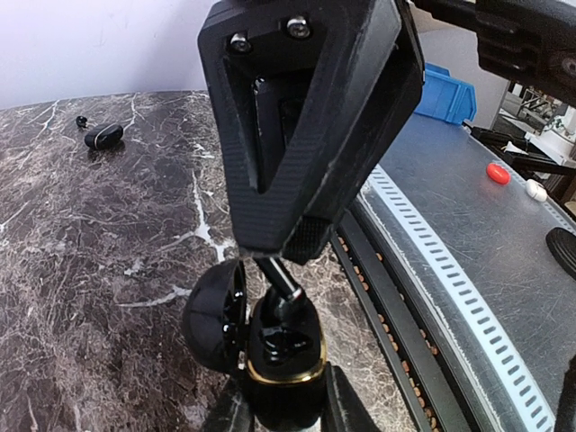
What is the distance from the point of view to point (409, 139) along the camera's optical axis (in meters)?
0.51

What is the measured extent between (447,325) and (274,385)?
0.21m

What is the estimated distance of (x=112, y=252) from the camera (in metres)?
0.23

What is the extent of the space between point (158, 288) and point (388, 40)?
21.2 centimetres

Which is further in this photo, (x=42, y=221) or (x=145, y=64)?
(x=145, y=64)

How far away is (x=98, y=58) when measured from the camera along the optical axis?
0.52 m

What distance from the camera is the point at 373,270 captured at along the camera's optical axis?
0.26 metres

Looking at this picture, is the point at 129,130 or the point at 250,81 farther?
the point at 129,130

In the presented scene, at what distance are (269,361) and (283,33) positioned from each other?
9.0 cm

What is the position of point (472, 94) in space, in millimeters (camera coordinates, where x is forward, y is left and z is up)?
(605, -460, 294)

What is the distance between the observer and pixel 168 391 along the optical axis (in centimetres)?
15.7

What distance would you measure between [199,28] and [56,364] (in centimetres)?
63.4

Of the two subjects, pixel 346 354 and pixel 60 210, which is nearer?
pixel 346 354

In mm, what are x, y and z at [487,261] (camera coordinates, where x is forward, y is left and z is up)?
(284, -226, -48)

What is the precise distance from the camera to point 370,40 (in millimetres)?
67

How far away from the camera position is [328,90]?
7.0cm

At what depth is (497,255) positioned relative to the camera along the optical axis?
0.967 feet
